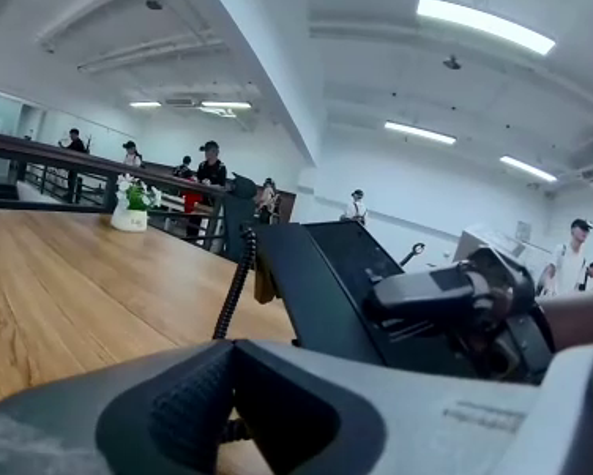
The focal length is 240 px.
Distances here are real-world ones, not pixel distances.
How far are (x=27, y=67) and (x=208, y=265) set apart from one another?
6553mm

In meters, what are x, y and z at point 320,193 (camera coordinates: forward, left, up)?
(5.064, -0.529, 0.919)

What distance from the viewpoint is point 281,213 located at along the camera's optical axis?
5.15m

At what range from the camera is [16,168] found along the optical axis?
8.275 ft

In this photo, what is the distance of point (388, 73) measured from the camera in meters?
3.26

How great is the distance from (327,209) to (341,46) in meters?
3.01

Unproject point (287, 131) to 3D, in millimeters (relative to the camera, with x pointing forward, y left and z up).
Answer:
(3395, 76, 1574)

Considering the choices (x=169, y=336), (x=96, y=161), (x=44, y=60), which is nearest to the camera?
(x=169, y=336)

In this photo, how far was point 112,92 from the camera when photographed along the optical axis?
4.31 meters

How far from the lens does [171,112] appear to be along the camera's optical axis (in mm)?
5108

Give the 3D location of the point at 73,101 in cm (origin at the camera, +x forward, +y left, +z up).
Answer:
(349.1, 513.9, 332.4)

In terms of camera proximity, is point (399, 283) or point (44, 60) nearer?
point (399, 283)

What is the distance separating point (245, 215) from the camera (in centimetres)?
176.2

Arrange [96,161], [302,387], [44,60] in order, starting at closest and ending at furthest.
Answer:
[302,387] < [96,161] < [44,60]

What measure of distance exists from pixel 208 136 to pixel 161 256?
546.9cm

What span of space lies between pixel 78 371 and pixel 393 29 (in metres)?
3.75

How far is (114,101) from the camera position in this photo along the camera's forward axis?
4.38 m

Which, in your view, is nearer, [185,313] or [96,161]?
[185,313]

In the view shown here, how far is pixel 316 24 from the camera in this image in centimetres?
247.8

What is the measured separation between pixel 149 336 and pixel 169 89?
6147 mm

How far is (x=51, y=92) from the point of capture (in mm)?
2908

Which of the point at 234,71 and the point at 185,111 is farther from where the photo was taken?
the point at 185,111

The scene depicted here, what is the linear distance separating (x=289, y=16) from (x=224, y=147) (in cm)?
359.5
